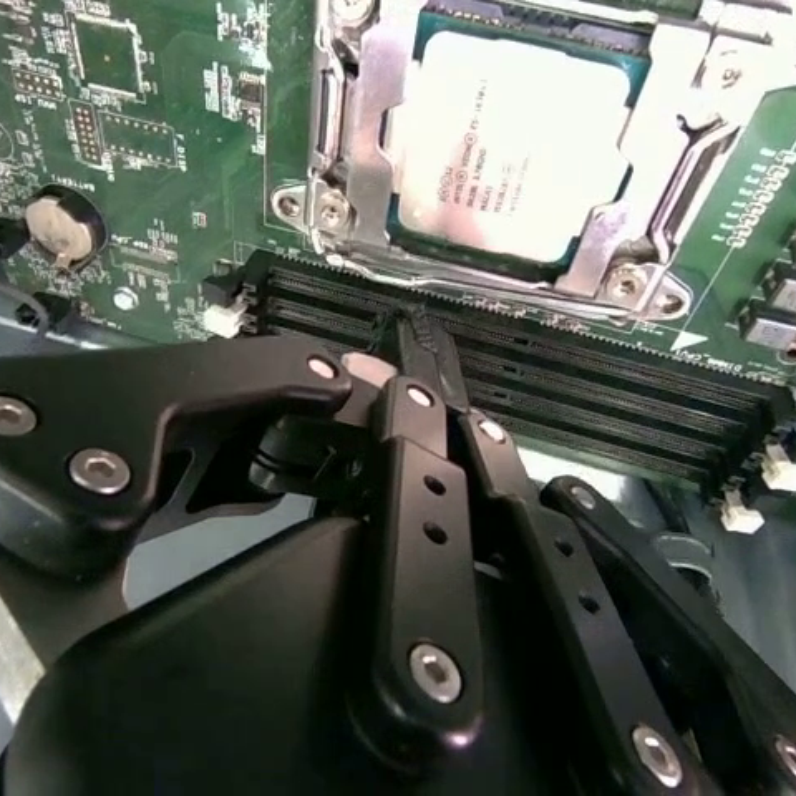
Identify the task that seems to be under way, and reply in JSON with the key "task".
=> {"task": "working on a computer motherboard with a gripper, near the memory slots and processor"}
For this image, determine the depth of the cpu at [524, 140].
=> 13.1 cm
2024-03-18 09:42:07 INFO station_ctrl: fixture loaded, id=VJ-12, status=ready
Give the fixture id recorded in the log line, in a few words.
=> VJ-12
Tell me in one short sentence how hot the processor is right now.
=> I can't tell the processor's temperature from a photo.
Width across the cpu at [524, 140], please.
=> 4.6 cm
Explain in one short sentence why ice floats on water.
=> Ice floats because it is less dense than liquid water.
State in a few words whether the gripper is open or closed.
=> Closed, or nearly so.
